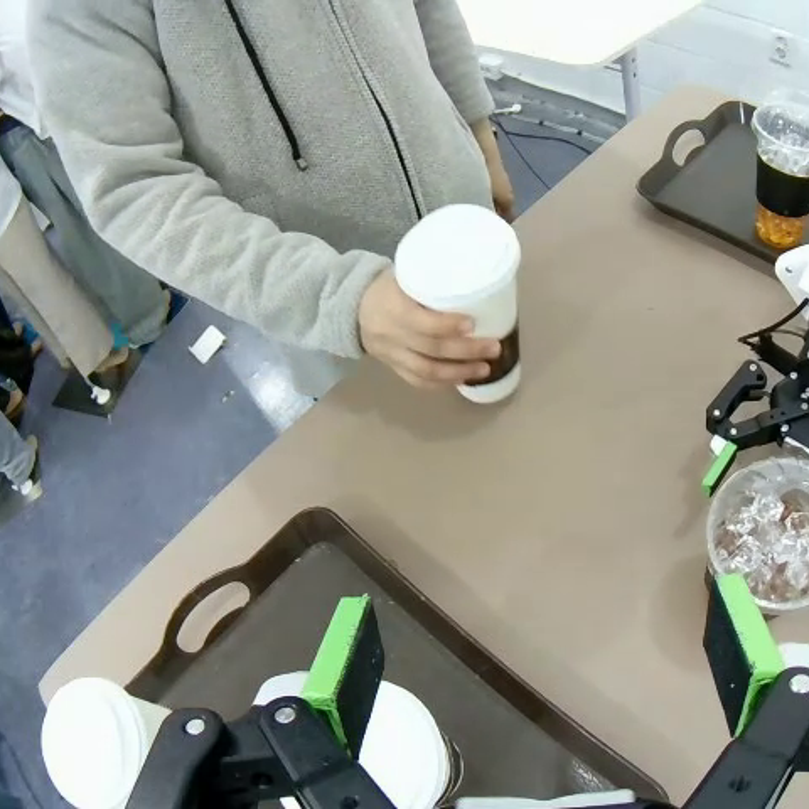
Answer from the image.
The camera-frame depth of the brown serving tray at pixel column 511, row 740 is 406 millimetres.
